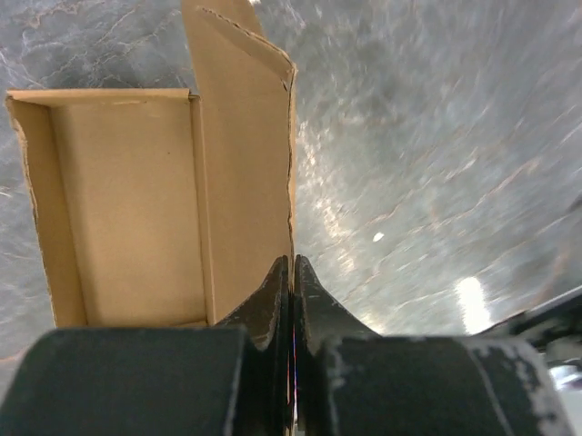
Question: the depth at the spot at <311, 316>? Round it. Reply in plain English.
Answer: The depth of the spot at <311, 316> is 8 cm.

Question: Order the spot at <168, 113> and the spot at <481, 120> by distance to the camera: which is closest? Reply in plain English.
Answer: The nearer to the camera, of the spot at <168, 113> and the spot at <481, 120>, is the spot at <168, 113>.

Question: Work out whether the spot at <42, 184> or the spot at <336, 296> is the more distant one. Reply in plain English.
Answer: In terms of distance to the camera, between the spot at <42, 184> and the spot at <336, 296> the larger belongs to the spot at <336, 296>.

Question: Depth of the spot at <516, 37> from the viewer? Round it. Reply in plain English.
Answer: The spot at <516, 37> has a depth from the camera of 28 cm.

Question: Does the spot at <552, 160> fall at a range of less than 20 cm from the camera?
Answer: No

